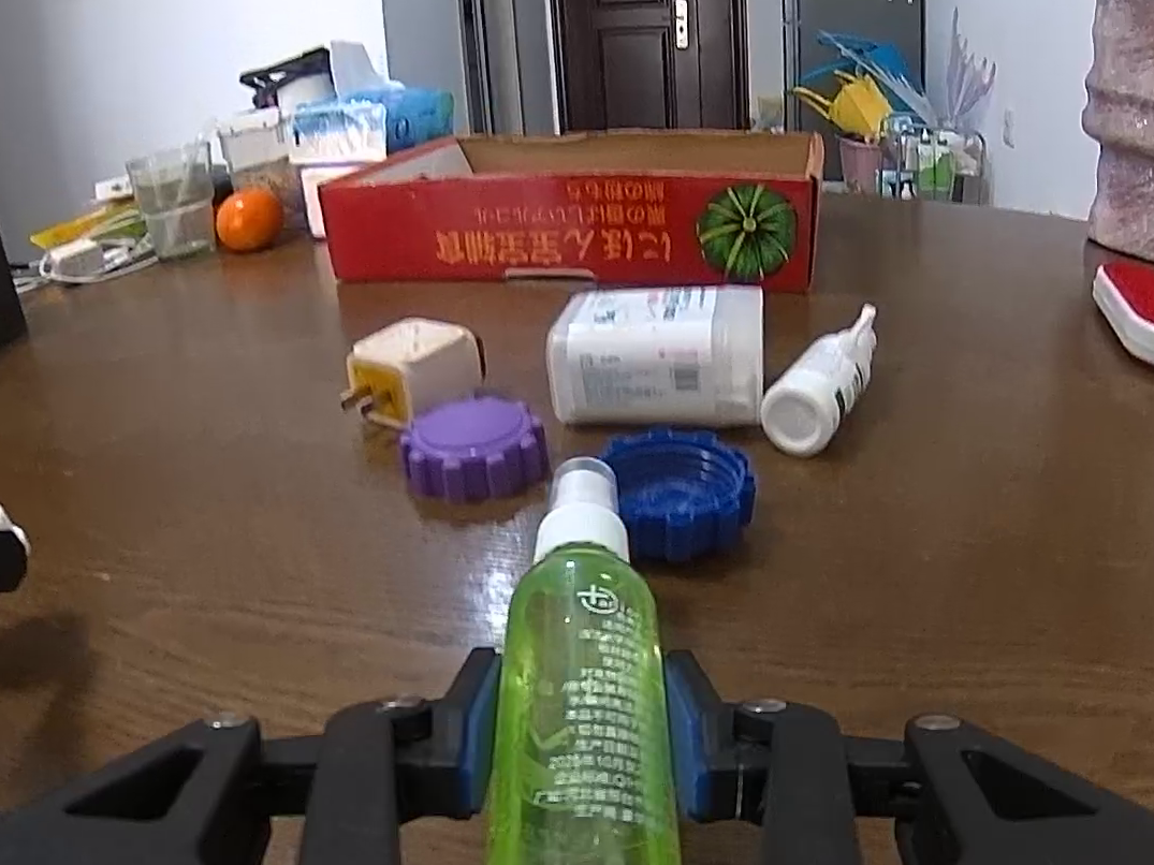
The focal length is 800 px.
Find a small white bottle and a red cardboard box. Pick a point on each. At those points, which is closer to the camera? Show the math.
Small white bottle: at (827, 380), depth ≈ 29.2 cm
Red cardboard box: at (612, 206), depth ≈ 45.7 cm
Comparison: 29.2 < 45.7
Closer: small white bottle
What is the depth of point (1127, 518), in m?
0.244
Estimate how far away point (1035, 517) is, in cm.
25.0
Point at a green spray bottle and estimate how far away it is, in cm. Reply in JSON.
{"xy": [582, 787], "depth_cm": 10.7}
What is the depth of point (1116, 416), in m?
0.310
